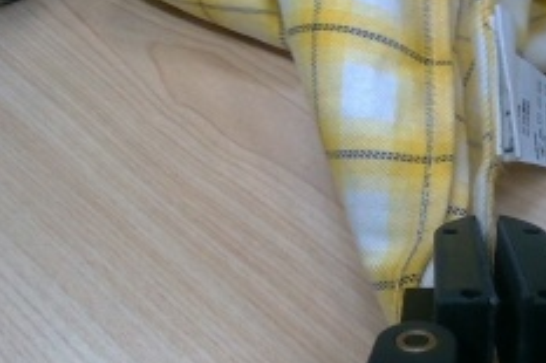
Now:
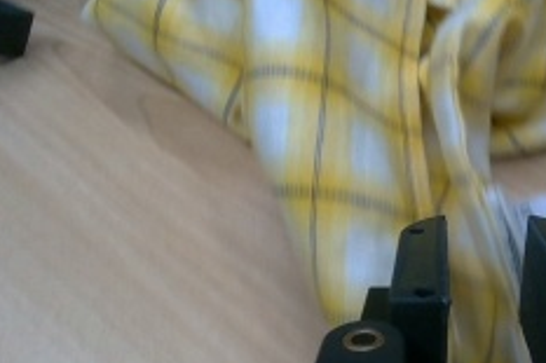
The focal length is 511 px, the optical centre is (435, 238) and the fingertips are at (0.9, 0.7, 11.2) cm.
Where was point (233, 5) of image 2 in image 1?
out of view
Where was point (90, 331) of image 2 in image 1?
[99, 302]
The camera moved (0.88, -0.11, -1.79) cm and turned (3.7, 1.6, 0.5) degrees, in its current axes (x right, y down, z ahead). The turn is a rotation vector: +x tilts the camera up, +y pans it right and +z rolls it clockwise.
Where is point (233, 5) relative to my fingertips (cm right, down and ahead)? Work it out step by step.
In image 1: out of view, so can't triangulate
Depth: about 18.3 cm
Right of the camera = (x - centre x) * depth / focal length = (233 - 435) * 18.3 / 511 = -7.2 cm
Down from the camera = (y - centre y) * depth / focal length = (5 - 238) * 18.3 / 511 = -8.3 cm
Offset = (right, down, depth) - fingertips = (-7.2, -8.3, 18.3) - (0.9, 0.7, 11.2) = (-8.1, -9.0, 7.1) cm
Is that point where the fingertips would close? no
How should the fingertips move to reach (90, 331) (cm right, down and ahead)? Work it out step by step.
In image 1: (99, 302)
Lens distortion: small, but there's too little parallax to triangulate reliably
Depth: about 14.2 cm
Right of the camera = (x - centre x) * depth / focal length = (90 - 435) * 14.2 / 511 = -9.6 cm
Down from the camera = (y - centre y) * depth / focal length = (331 - 238) * 14.2 / 511 = 2.6 cm
Offset = (right, down, depth) - fingertips = (-9.6, 2.6, 14.2) - (0.9, 0.7, 11.2) = (-10.5, 1.9, 3.0) cm
Is that point where the fingertips would close? no
